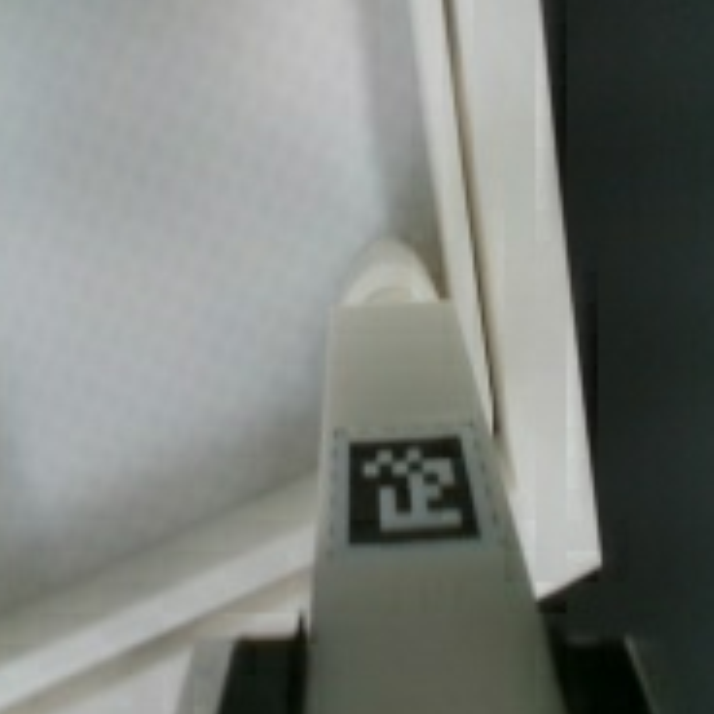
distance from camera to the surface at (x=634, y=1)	18 centimetres
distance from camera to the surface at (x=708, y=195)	19 centimetres
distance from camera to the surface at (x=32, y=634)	19 centimetres
